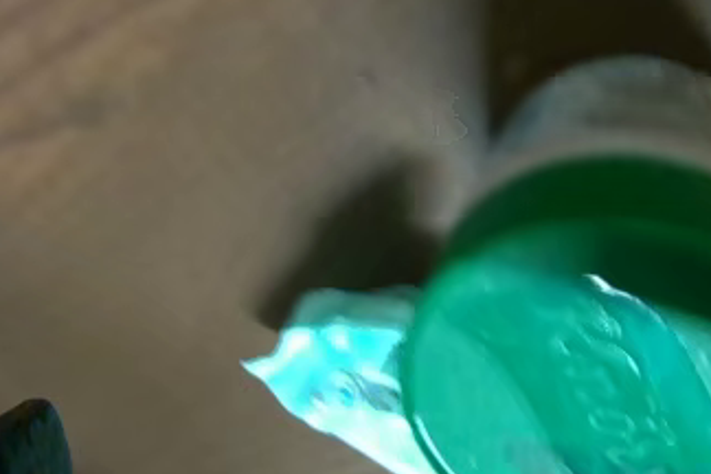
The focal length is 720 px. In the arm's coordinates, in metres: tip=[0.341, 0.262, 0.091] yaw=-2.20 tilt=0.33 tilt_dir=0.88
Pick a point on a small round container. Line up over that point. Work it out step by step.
Small round container: pixel (622, 314)
Spot straight below the gripper: (434, 390)
Offset right in the image ≈ 0.024 m
Offset up in the image ≈ 0.016 m
Image right, in the arm's axes = (cos(yaw), sin(yaw)) = (cos(-2.20), sin(-2.20)) = (-0.589, -0.808)
Image up, in the arm's axes = (-sin(yaw), cos(yaw)) = (0.808, -0.589)
Move = offset right · image right + offset up · image up = 0.024 · (-0.589, -0.808) + 0.016 · (0.808, -0.589) = (-0.001, -0.029) m
Target = tip + move = (0.341, 0.262) + (-0.001, -0.029) = (0.340, 0.233) m
Length of the move = √((-0.001)² + (-0.029)²) = 0.029 m
Lined up to begin with (within 0.02 m)? 0.029 ≥ 0.02, so no
